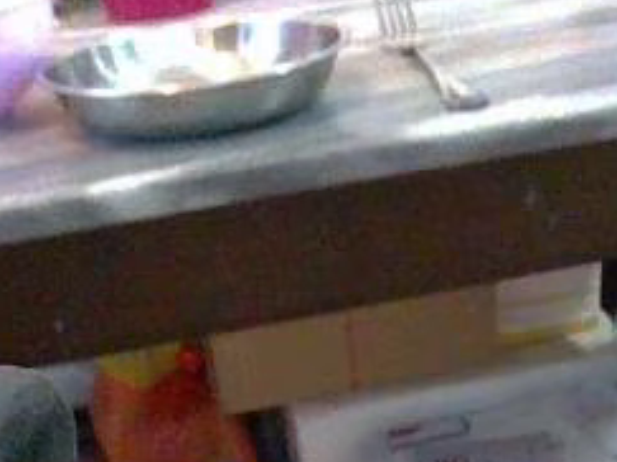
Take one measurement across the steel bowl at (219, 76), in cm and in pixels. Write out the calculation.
Physical size ≈ 13.2 cm
Opposite edges: (53, 93), (331, 65)
Size in pixels = sqrt((331 - 53)^2 + (93 - 65)^2) = 279 px
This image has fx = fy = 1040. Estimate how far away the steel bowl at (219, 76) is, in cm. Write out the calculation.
Distance from the camera = focal length * physical size / size in pixels = 1040 * 13.2 / 279 = 49.2 cm
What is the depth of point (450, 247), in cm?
52.2
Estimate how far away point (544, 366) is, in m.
1.092
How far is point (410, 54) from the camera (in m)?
0.609
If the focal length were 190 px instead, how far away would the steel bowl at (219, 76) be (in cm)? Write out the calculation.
Distance from the camera = focal length * physical size / size in pixels = 190 * 13.2 / 279 = 9.0 cm
